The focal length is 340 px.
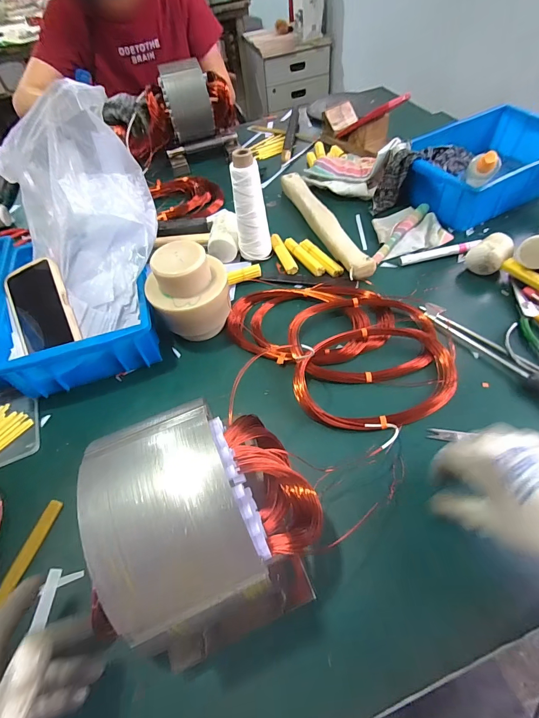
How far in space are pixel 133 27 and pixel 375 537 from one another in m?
1.269

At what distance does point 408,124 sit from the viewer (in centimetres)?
95.4

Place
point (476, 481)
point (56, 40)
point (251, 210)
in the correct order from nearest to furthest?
point (476, 481)
point (251, 210)
point (56, 40)

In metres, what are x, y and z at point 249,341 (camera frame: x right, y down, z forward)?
(-0.031, -0.026, 0.520)

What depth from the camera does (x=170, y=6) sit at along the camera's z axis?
0.891m

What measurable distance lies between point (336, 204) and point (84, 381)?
0.575m

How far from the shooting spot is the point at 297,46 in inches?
81.06

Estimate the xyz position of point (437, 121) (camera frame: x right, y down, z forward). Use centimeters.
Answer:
(45.4, -64.0, 92.3)

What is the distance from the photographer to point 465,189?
1.847 ft

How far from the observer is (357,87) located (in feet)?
6.736

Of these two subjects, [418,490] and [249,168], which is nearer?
[418,490]

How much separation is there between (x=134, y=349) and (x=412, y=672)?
0.445m

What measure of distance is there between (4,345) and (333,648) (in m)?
0.511

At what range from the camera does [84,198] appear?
17.24 inches

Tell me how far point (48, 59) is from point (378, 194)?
0.968 meters

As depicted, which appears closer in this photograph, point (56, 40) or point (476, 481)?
point (476, 481)

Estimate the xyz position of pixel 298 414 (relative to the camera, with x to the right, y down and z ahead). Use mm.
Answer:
(37, 72, 438)

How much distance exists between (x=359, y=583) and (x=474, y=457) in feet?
0.544

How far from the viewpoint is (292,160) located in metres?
0.823

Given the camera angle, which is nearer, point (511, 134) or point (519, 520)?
point (519, 520)

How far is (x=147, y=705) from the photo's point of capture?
0.290 metres

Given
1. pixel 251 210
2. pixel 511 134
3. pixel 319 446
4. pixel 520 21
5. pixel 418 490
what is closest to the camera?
pixel 418 490

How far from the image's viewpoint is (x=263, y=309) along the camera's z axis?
0.533 m
